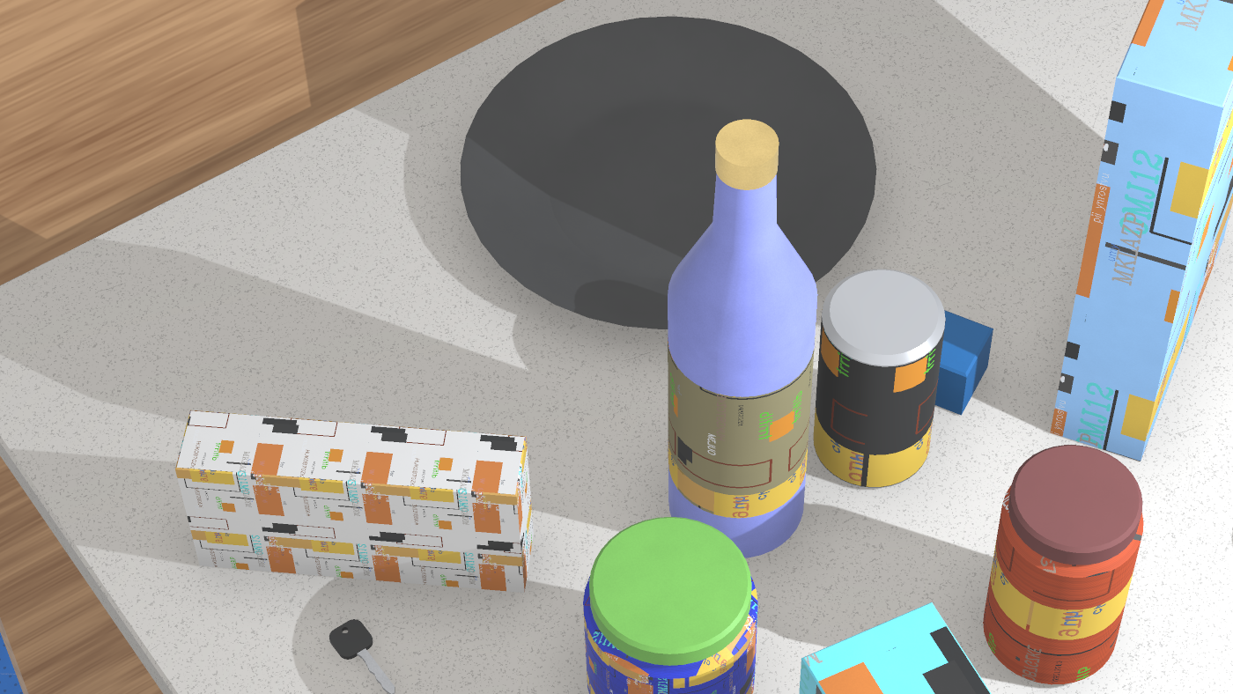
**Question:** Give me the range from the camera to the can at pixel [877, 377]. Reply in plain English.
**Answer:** Around 4.7 feet.

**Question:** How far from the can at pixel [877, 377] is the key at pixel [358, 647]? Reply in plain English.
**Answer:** Approximately 1.0 feet.

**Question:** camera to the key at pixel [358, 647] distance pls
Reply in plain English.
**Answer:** Maybe 4.8 feet.

